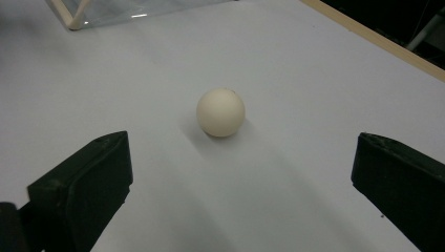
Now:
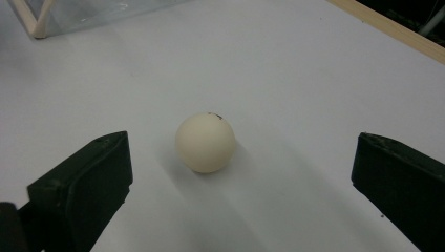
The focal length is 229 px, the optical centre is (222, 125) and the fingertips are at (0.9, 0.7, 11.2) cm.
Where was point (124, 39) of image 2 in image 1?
[146, 34]
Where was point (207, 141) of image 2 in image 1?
[224, 108]
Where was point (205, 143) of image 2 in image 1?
[223, 109]
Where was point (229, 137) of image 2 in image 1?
[241, 107]
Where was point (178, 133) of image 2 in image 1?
[200, 104]
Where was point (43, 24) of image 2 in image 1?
[79, 19]
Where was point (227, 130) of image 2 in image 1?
[239, 102]
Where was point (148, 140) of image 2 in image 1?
[170, 113]
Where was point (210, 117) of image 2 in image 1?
[226, 91]
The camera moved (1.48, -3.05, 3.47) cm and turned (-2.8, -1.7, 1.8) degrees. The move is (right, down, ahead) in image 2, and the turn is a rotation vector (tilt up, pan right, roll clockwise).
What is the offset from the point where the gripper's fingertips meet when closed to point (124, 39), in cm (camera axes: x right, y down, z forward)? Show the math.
In image 1: (146, 34)
Lens distortion: small
With the camera's turn undone = (146, 34) rotated by (2.8, 1.7, -1.8) degrees = (149, 24)
Shift in x = 149 - 124 = 25 px
Pixels from centre = 149 - 222 = -73 px
Depth = (focal length · move right - pixels from centre · move ahead) / shift = (229 · 1.48 - (-73) · 3.47) / 25 = (338.92 - (-253.31)) / 25 = 592.23 / 25 = 23.7 cm
Right of the camera = (x - centre x) · depth / focal length = (124 - 222) · 23.7 / 229 = -10.1 cm
Down from the camera = (y - centre y) · depth / focal length = (39 - 125) · 23.7 / 229 = -8.9 cm
From the fingertips = (right, down, depth) - fingertips = (-10.1, -8.9, 23.7) - (0.9, 0.7, 11.2) = (-11.0, -9.6, 12.5) cm
Would closing now pinch that exact spot? no
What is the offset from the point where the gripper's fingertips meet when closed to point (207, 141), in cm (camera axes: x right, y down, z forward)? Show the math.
In image 1: (224, 108)
Lens distortion: small
With the camera's turn undone = (224, 108) rotated by (2.8, 1.7, -1.8) degrees = (230, 97)
Shift in y = 97 - 141 = -44 px
Pixels from centre = 97 - 125 = -28 px
Depth = (focal length · move down - pixels from centre · move ahead) / shift = (229 · (-3.05) - (-28) · 3.47) / (-44) = (-698.45 - (-97.16)) / (-44) = -601.29 / (-44) = 13.7 cm
Right of the camera = (x - centre x) · depth / focal length = (207 - 222) · 13.7 / 229 = -0.9 cm
Down from the camera = (y - centre y) · depth / focal length = (141 - 125) · 13.7 / 229 = 1.0 cm
From the fingertips = (right, down, depth) - fingertips = (-0.9, 1.0, 13.7) - (0.9, 0.7, 11.2) = (-1.8, 0.3, 2.5) cm
Would closing now pinch that exact spot? no
